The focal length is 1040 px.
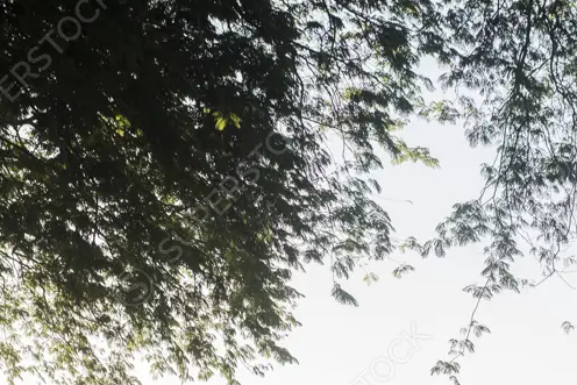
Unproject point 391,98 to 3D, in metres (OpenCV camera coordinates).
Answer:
(1.46, -1.33, 14.67)

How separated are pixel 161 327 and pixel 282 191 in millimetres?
4674

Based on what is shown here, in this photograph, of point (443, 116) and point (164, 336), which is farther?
point (164, 336)

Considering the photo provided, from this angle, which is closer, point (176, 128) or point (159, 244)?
point (176, 128)

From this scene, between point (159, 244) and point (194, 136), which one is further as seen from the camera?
point (159, 244)

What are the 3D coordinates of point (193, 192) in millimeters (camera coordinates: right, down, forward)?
(-1344, 3, 14807)

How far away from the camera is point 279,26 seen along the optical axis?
13.2m

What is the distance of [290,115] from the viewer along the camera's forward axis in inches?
551

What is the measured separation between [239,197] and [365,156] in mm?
2182

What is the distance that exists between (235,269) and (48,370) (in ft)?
19.9

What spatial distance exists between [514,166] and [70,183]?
245 inches

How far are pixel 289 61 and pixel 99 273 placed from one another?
5560 mm

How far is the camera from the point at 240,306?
55.9 ft

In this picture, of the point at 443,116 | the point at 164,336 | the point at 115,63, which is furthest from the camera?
the point at 164,336

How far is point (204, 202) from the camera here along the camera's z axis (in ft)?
49.1

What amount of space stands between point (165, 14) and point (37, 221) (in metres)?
4.28

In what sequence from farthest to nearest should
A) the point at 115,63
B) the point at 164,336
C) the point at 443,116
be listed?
the point at 164,336, the point at 443,116, the point at 115,63

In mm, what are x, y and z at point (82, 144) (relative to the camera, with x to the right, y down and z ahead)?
(-2919, -671, 14840)

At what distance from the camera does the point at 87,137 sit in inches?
565

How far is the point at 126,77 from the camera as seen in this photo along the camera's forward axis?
503 inches

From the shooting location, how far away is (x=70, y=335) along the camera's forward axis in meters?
20.1

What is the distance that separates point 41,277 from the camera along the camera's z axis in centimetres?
1826

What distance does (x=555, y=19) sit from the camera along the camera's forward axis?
553 inches
